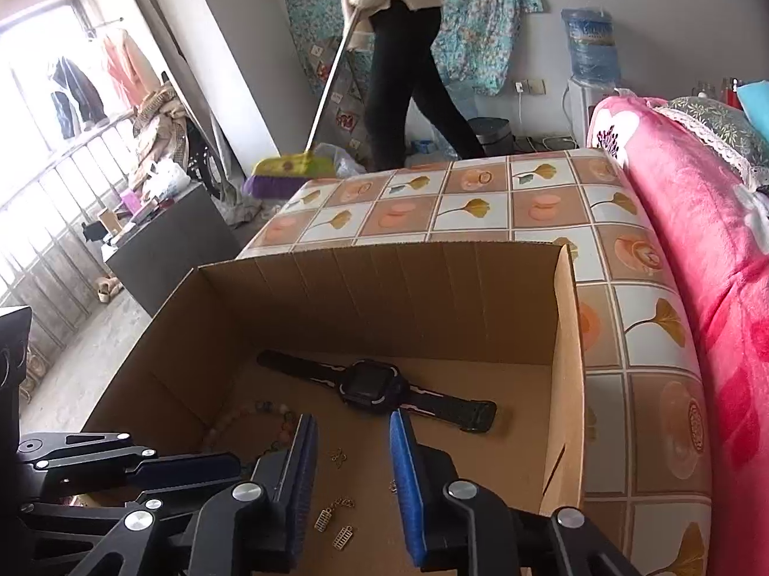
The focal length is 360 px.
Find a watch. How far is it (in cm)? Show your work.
Position in the image: (372, 386)
Endpoints: (370, 411), (382, 362)
Span in the image = sqrt((382 - 370)^2 + (411 - 362)^2) = 50 px
Physical span ≈ 4.1 cm
Distance from the camera = focal length * physical span / span in the image = 360 * 4.1 / 50 = 29.5 cm
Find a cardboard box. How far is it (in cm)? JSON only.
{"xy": [474, 320], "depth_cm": 24.3}
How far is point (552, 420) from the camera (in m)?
0.204
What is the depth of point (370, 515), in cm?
22.3
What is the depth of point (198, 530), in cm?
6.2
